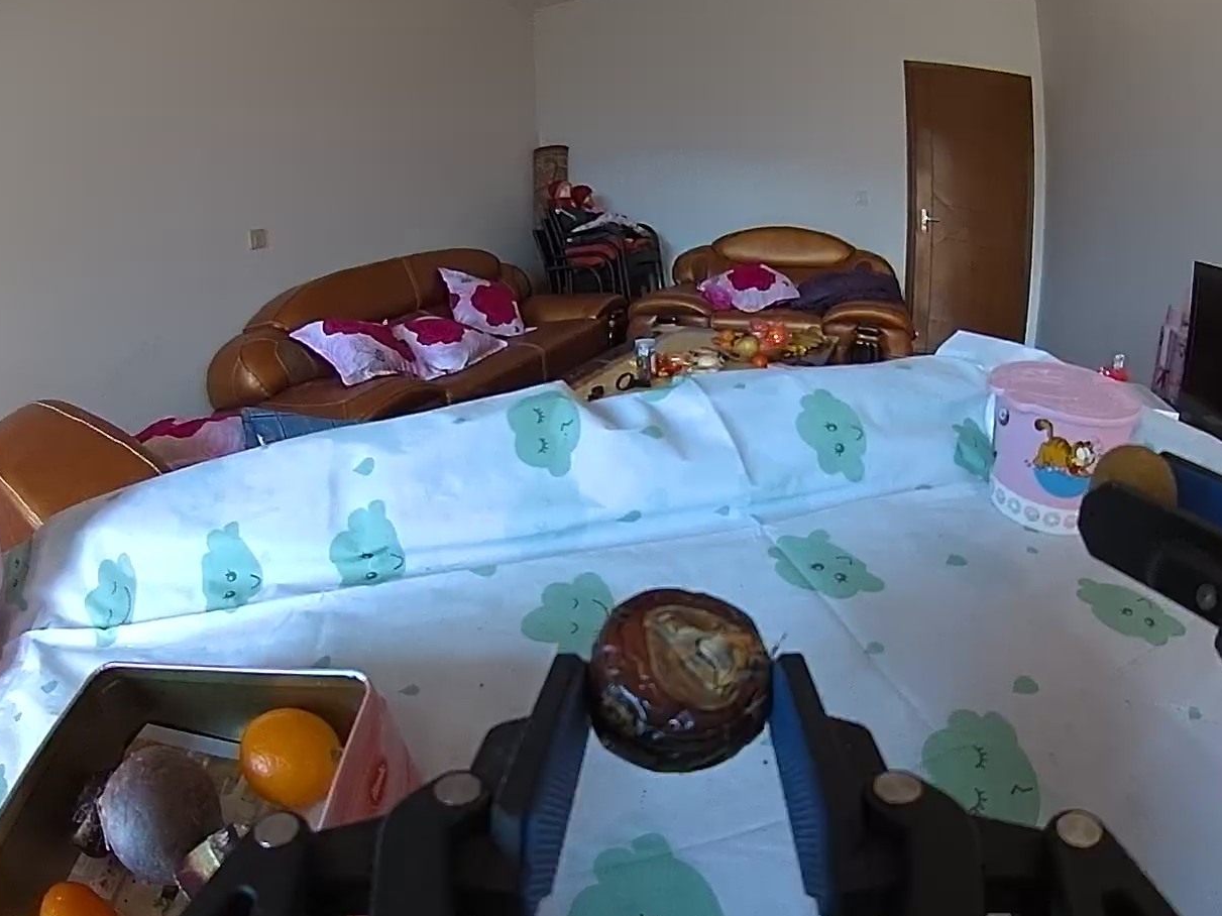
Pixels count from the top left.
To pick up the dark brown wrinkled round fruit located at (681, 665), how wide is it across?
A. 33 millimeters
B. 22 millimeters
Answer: A.
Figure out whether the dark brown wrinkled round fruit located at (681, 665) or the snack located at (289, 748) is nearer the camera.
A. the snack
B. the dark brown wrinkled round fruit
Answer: B.
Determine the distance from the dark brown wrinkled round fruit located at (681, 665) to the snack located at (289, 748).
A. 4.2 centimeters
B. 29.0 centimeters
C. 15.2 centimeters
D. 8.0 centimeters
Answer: C.
